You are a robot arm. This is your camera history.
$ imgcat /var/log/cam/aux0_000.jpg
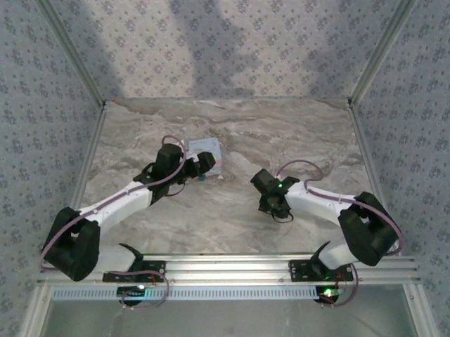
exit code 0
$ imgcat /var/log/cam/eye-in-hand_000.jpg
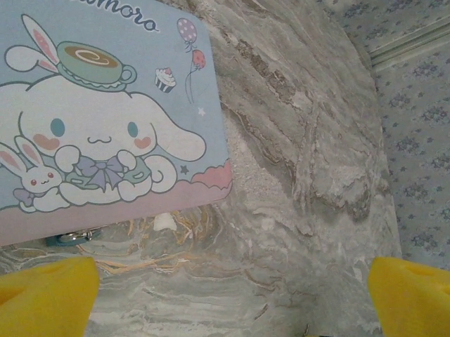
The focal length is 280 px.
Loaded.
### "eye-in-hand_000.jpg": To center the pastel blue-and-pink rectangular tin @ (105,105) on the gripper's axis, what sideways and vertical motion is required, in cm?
Left 6.3 cm, up 4.1 cm.

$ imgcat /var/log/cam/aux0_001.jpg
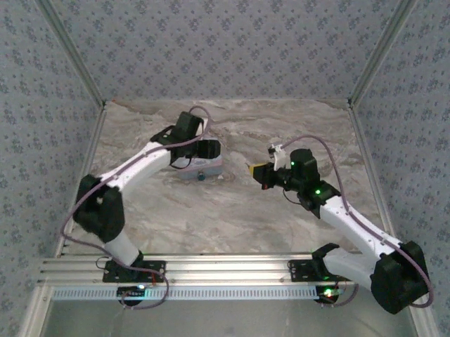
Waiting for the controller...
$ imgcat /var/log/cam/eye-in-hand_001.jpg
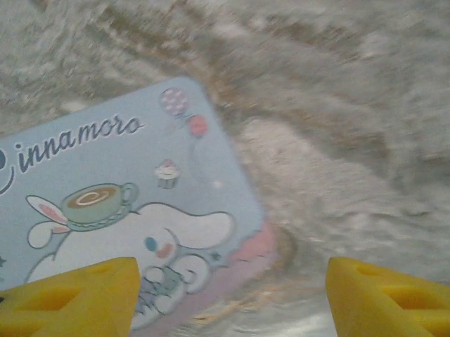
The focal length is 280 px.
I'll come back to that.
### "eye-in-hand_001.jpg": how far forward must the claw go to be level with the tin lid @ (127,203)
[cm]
Approximately 5.7 cm.

